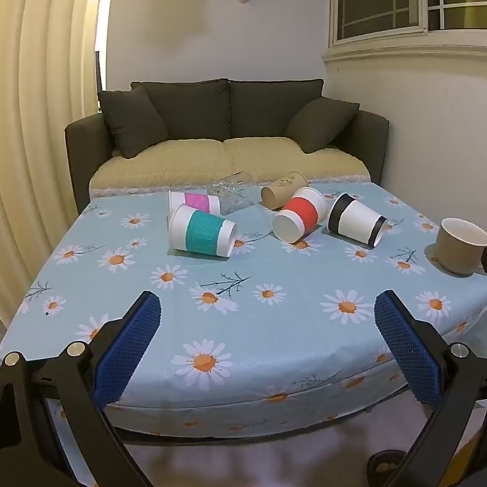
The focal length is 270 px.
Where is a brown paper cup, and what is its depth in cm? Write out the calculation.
Pixel: (276, 194)
Edge pixels: (261, 202), (305, 179)
Apparent size = √((305 - 261)² + (202 - 179)²) = 50 px
Real size ≈ 10.6 cm
Distance from the camera = focal length × real size / apparent size = 270 × 10.6 / 50 = 57.2 cm
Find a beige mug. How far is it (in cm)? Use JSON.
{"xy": [461, 241], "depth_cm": 33.3}
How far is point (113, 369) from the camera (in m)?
0.065
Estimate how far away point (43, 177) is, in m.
0.817
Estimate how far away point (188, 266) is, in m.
0.376
